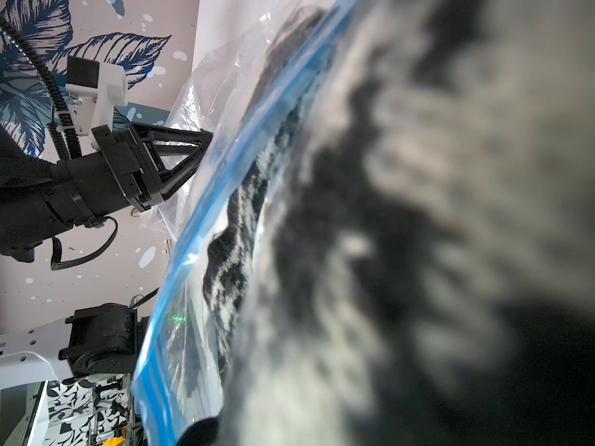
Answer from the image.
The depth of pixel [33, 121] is 0.459 metres.
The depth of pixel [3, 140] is 0.173 metres.
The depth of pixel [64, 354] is 0.310 metres.
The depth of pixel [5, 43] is 0.410 metres.
